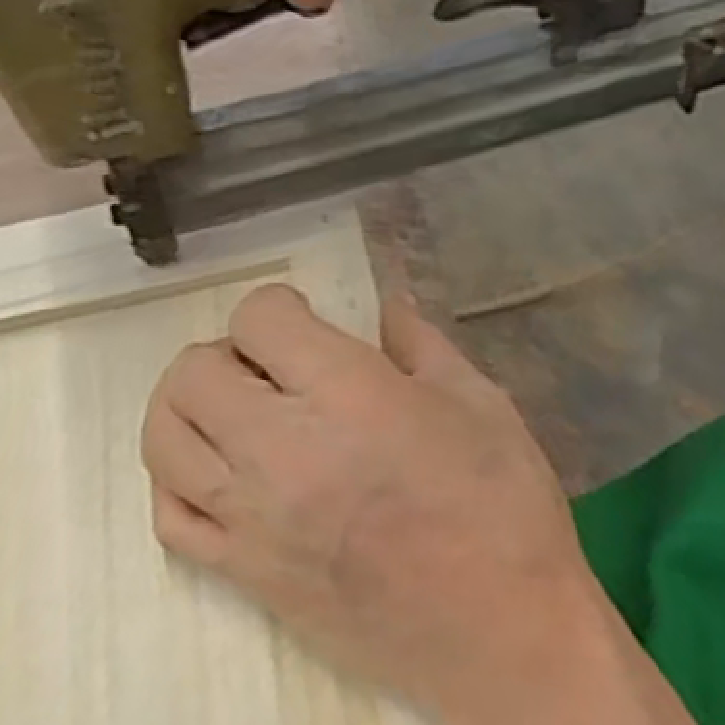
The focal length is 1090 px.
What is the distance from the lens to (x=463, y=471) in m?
0.279

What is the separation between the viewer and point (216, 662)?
0.323 meters

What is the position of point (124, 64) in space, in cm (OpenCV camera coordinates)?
(-5.8, -7.2, 25.9)

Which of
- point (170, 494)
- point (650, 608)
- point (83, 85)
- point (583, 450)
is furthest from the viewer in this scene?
point (583, 450)

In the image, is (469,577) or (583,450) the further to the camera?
(583,450)

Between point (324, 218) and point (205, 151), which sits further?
point (324, 218)

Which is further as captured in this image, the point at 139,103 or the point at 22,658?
the point at 22,658

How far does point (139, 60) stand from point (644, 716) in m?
0.193

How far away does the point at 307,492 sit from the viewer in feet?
0.918

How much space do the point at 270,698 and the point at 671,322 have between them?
81.7 centimetres

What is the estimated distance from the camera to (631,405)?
104.4cm

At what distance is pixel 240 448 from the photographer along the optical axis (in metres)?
0.292

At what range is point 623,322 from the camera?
1056 mm

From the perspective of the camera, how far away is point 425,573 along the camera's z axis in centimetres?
27.3

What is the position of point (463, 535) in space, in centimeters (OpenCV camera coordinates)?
(2.5, 4.1, 27.4)

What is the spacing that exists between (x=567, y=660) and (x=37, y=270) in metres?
0.207

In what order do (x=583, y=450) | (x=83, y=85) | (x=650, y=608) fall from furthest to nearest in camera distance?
1. (x=583, y=450)
2. (x=650, y=608)
3. (x=83, y=85)

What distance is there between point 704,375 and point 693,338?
3.7 cm

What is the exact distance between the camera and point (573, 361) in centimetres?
105.2

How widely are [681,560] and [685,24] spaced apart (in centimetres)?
17.1

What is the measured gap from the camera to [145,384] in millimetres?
359

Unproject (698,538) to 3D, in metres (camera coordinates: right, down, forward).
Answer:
(0.107, 0.055, 0.352)

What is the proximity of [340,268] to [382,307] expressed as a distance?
0.081 ft
